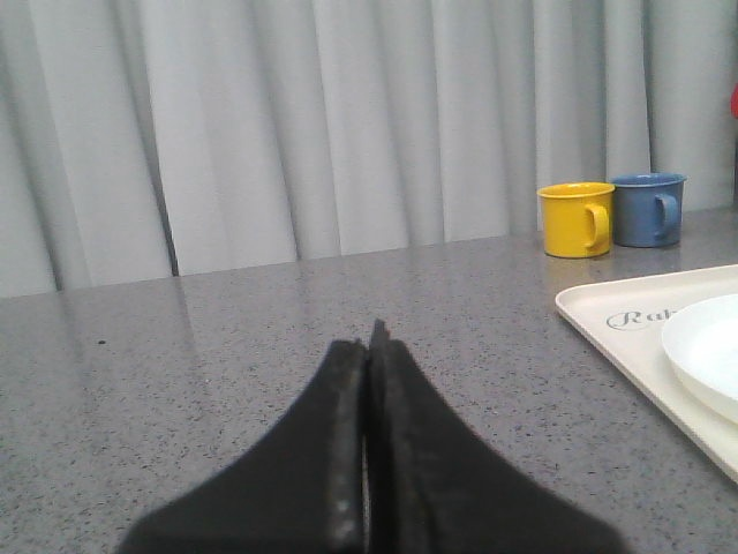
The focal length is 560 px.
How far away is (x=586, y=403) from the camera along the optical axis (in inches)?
12.70

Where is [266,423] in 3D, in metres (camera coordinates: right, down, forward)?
(-0.063, 0.105, 0.347)

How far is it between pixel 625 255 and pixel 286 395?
385mm

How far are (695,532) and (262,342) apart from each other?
0.336m

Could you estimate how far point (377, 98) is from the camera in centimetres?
68.3

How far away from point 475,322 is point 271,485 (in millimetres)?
404

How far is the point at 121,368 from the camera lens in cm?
46.0

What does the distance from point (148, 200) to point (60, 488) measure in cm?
45.3

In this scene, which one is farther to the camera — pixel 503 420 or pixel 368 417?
pixel 503 420

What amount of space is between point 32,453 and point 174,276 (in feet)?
1.303

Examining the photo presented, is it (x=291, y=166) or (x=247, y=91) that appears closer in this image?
(x=247, y=91)

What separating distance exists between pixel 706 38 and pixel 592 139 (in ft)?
0.557

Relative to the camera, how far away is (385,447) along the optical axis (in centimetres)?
8.6

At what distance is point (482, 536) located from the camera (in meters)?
0.057

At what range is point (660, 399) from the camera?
0.992 feet

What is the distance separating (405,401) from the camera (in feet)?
0.296

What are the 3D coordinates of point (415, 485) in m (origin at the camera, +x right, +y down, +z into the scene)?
(0.005, 0.028, 0.068)

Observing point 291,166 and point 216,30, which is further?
point 291,166

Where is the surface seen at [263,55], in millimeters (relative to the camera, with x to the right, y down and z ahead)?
(-127, -233, 678)

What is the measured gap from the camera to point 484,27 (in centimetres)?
66.8

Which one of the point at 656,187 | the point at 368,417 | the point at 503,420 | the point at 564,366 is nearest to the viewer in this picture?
the point at 368,417

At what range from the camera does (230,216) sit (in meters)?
0.709

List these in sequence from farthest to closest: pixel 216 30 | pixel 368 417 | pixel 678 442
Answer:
pixel 216 30, pixel 678 442, pixel 368 417
